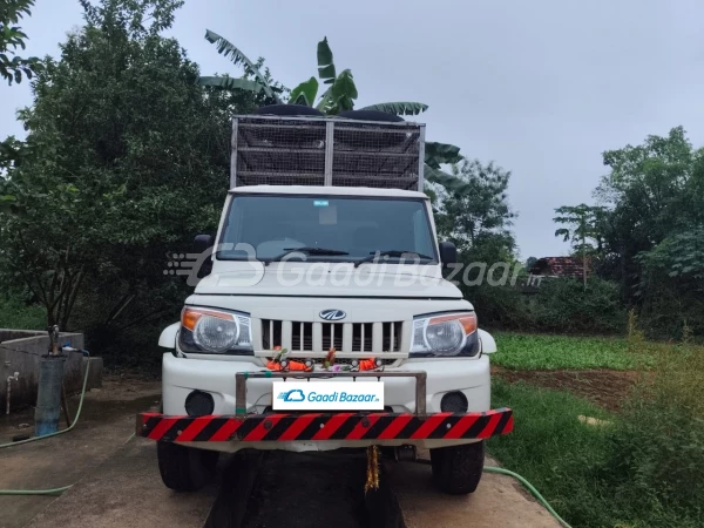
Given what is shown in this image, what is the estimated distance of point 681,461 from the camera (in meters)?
3.80

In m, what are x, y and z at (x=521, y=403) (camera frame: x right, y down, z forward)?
(1.98, 1.63, 7.32)

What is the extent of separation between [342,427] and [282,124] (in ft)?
12.2

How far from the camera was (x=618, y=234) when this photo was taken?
949 inches

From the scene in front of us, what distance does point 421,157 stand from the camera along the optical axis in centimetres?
609

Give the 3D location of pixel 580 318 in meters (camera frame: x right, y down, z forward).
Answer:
(7.96, 1.90, 21.80)

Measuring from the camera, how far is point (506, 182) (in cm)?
2511

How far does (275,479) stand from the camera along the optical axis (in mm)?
4988

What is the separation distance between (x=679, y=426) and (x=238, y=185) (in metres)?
4.27

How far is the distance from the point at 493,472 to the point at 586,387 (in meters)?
6.23

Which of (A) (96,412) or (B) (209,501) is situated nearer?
(B) (209,501)

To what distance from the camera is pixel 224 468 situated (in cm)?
449

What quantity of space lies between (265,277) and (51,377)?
336cm

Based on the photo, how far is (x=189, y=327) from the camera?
3.45 metres

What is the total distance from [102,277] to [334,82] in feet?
18.6

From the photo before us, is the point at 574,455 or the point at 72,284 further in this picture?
the point at 72,284

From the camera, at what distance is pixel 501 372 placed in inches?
450

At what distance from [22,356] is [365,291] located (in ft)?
18.4

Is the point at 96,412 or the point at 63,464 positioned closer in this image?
the point at 63,464

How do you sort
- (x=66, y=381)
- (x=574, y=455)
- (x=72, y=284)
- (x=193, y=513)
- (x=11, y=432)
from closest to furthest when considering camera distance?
(x=193, y=513) → (x=574, y=455) → (x=11, y=432) → (x=66, y=381) → (x=72, y=284)

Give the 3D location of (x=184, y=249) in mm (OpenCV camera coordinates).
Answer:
(-2454, -215, 9172)

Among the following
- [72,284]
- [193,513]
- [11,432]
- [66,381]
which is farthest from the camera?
[72,284]

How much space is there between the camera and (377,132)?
6.11 meters
